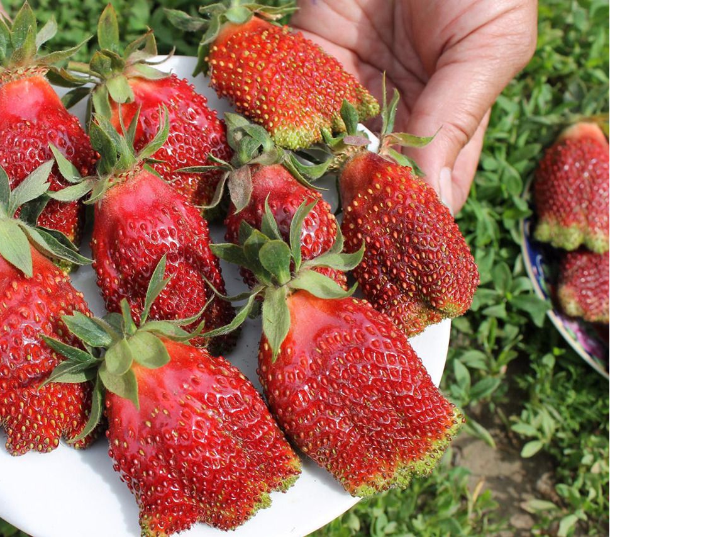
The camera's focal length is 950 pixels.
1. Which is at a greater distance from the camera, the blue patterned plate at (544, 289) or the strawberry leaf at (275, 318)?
The blue patterned plate is the farther one.
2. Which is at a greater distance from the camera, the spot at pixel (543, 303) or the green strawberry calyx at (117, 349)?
The spot at pixel (543, 303) is the farther one.
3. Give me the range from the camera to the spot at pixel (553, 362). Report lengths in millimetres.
486 millimetres or so.
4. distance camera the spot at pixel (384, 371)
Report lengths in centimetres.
It's 29.5 centimetres away.
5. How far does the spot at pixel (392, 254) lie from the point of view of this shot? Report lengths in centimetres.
32.6 centimetres.
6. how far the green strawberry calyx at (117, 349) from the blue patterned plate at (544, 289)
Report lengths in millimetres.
The distance is about 273 millimetres.
